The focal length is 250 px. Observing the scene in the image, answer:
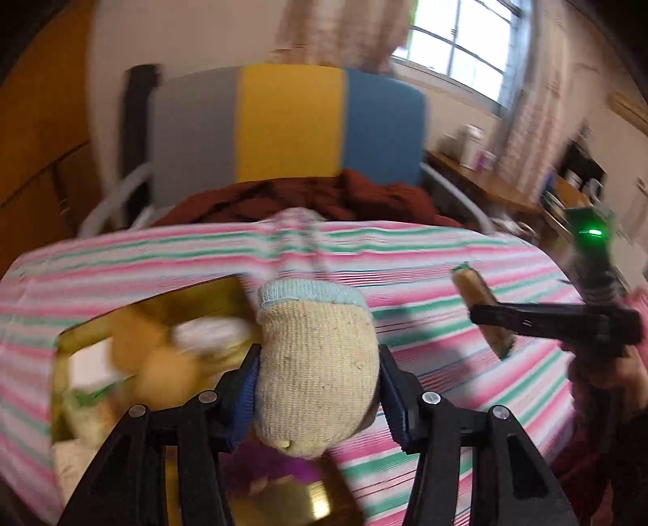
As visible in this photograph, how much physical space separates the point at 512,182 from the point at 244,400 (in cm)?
176.7

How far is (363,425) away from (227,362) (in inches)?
7.80

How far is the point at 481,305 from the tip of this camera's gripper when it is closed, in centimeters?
15.5

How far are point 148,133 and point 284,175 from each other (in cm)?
59.6

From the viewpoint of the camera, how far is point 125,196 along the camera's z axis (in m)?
0.609

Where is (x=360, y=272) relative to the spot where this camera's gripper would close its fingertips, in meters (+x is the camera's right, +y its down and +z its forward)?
(0.064, -0.050, 0.249)

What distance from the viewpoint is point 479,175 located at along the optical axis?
973mm

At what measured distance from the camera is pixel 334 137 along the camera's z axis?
2.632ft

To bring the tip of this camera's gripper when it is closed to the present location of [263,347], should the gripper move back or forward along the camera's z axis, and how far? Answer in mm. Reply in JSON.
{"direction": "back", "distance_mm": 24}

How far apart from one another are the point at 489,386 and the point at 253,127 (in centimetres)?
96.1

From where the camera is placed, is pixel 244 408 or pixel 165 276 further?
pixel 165 276

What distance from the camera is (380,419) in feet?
0.729

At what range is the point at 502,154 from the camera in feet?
3.588

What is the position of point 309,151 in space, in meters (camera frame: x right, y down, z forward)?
(-0.032, -0.475, 0.818)

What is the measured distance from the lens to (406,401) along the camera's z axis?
7.4 centimetres

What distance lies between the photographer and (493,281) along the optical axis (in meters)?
0.416

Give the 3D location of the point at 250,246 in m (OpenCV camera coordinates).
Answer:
(-0.111, -0.059, 0.394)

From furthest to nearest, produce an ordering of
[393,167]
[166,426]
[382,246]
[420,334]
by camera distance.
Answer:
1. [393,167]
2. [382,246]
3. [420,334]
4. [166,426]

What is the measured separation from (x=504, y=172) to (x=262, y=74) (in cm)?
146.7

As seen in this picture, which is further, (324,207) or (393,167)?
(393,167)

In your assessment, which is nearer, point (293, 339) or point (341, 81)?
point (293, 339)

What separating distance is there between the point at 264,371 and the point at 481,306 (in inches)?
7.35

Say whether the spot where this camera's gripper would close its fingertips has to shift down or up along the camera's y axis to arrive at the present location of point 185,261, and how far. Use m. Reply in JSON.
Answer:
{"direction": "up", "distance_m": 0.067}

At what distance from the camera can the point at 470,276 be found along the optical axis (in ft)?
0.653

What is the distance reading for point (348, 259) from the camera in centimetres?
39.6

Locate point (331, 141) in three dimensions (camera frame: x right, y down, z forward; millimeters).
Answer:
(49, -517, 808)

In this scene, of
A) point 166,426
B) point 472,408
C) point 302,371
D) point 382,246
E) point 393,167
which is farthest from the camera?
point 393,167
